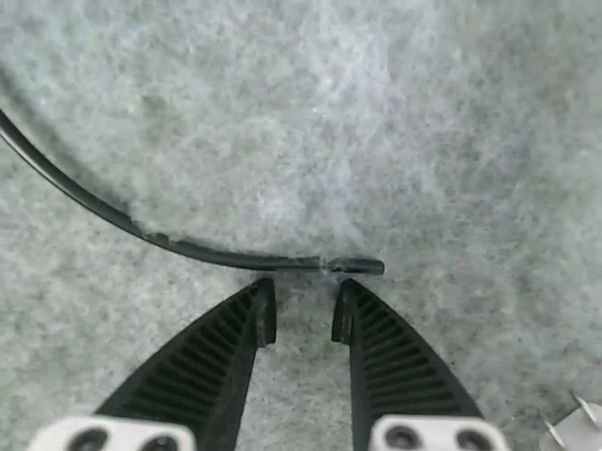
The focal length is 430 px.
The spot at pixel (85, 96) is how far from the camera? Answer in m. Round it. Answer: 0.11 metres
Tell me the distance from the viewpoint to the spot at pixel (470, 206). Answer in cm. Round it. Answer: 13 centimetres
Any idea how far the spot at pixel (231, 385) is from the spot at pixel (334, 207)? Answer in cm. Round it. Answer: 6 centimetres
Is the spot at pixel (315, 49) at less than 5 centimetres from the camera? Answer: No
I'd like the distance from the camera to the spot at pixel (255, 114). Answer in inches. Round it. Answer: 5 inches
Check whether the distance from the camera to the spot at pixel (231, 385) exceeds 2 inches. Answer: Yes
